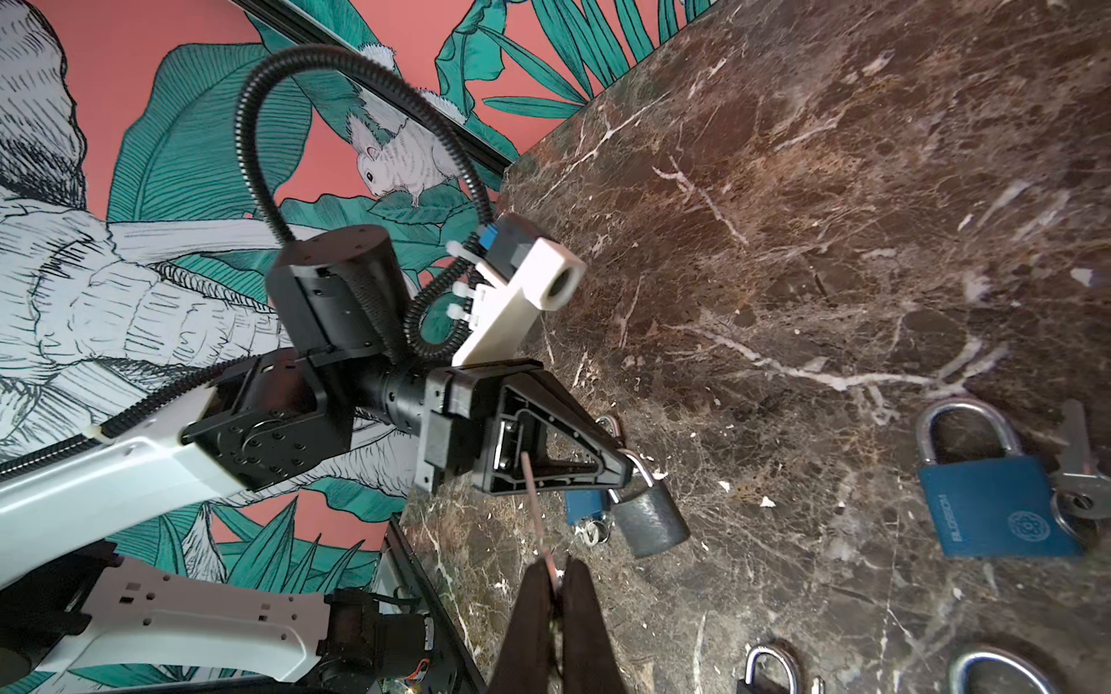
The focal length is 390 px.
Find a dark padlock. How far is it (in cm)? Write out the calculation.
Position in the image: (650, 521)
Edges: (613, 516), (666, 487)
Size in the image = sqrt((666 - 613)**2 + (516 - 487)**2) = 60 px
Actual size ~ 3.2 cm
Depth = focal length * actual size / size in the image = 390 * 3.2 / 60 = 20.8 cm
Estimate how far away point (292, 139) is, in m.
0.665
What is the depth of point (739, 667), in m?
0.223
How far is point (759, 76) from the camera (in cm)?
33.5
